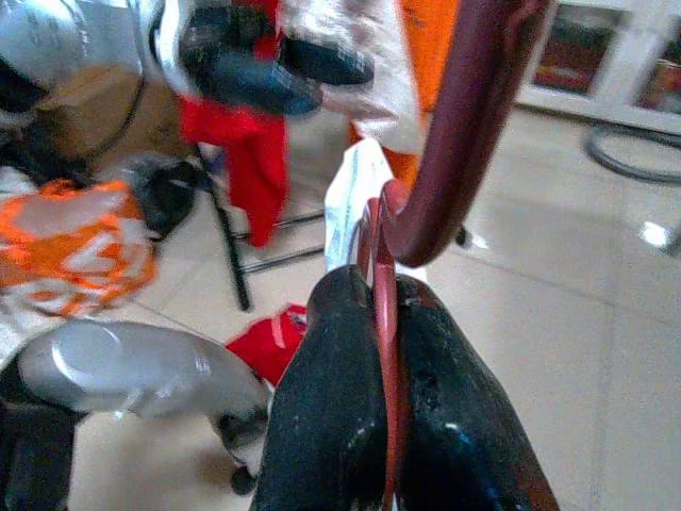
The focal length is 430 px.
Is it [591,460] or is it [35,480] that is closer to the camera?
[35,480]

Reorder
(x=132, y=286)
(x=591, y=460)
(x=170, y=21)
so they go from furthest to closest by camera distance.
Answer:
(x=132, y=286)
(x=591, y=460)
(x=170, y=21)

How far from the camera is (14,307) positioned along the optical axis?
1.167m

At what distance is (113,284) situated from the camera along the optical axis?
3.756ft

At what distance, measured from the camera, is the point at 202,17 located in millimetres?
255

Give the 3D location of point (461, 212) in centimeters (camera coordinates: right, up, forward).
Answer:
(1.7, 0.6, 5.9)

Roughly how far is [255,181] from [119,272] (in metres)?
0.452

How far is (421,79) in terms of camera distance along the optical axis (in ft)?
2.885

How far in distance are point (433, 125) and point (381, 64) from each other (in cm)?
82.4

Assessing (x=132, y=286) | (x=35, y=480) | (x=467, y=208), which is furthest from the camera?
(x=132, y=286)

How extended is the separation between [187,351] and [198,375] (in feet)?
0.094

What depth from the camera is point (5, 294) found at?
118.0 centimetres

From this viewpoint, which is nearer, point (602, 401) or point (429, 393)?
point (429, 393)

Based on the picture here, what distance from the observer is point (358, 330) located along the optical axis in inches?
2.61

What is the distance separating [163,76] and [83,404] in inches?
11.74

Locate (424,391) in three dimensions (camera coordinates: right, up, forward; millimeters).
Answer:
(12, -20, 61)

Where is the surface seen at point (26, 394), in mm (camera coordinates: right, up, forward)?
(-273, -123, 370)

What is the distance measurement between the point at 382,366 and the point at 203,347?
46.3cm

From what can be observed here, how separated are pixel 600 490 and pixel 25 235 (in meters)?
1.327

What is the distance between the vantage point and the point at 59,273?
1011 mm

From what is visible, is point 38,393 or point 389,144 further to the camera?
point 389,144

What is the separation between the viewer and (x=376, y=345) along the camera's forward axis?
0.214ft

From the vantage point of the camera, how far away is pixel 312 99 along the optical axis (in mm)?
215
